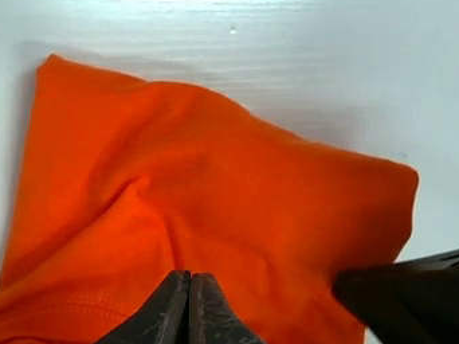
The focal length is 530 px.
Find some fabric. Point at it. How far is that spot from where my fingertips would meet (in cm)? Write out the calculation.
Where the fingertips would meet: at (189, 281), depth: about 14.9 cm
Fabric: at (148, 179), depth: about 25.8 cm
Forward = object depth - fingertip depth = 25.8 - 14.9 = 10.9 cm
Right of the fingertips: about -2.5 cm
Down from the fingertips: about -3.8 cm
Distance = sqrt(forward^2 + right^2 + down^2) = sqrt(10.9^2 + (-2.5)^2 + (-3.8)^2) = 11.8 cm
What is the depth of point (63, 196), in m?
0.252
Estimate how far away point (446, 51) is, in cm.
32.5
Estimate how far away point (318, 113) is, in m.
0.305
